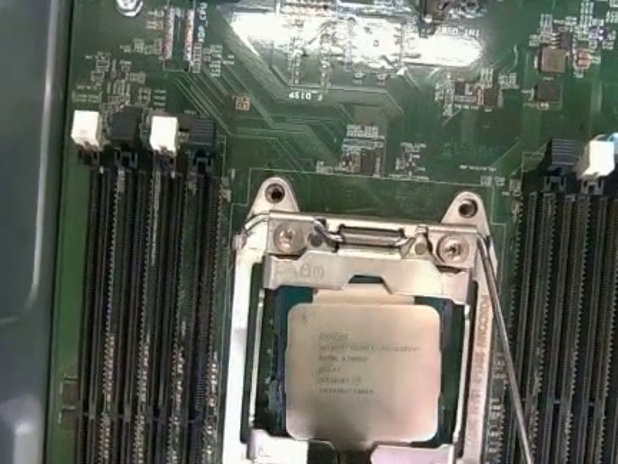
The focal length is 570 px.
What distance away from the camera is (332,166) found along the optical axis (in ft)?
0.544

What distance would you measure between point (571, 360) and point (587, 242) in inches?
1.35

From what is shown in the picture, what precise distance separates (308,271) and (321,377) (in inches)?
1.18

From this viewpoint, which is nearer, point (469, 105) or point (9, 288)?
point (9, 288)

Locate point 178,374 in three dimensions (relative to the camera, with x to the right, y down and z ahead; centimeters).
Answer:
(-3.8, 4.1, 16.3)

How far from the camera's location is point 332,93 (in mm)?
166

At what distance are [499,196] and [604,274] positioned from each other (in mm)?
37

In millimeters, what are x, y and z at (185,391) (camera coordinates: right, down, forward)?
(-36, 46, 163)

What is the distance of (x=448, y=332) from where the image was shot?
159mm

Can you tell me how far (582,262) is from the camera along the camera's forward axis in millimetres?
164

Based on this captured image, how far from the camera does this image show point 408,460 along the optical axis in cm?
15.8

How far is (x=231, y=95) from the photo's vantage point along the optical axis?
0.545ft

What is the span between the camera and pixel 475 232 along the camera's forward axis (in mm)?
161

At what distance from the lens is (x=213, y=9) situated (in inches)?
6.55

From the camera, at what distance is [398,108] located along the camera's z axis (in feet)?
0.546

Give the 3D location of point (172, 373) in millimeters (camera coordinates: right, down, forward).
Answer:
(-40, 41, 163)

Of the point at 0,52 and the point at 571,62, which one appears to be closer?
the point at 0,52

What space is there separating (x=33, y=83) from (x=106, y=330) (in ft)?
0.231

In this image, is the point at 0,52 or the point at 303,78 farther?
the point at 303,78

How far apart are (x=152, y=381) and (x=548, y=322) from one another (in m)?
0.116

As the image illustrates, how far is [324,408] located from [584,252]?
8.8 cm
